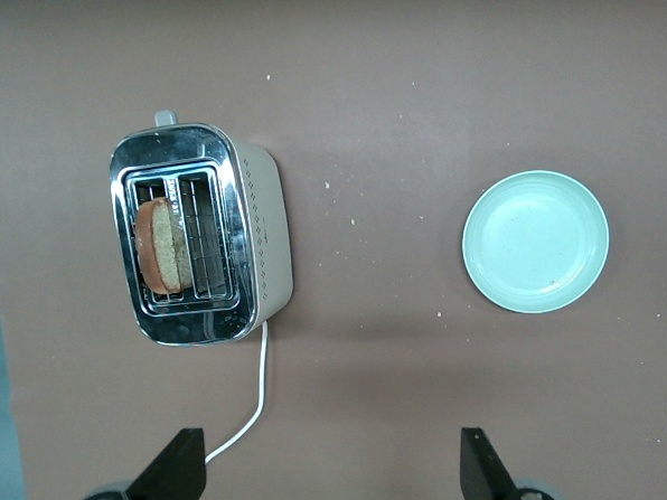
[request] Is a rightward sweep from the image centre the one that risks meeting the toaster?
a: yes
b: no
[reply] b
[request] In the picture, is moving to the toaster from the centre a move away from or towards the left edge?
a: towards
b: away from
[reply] a
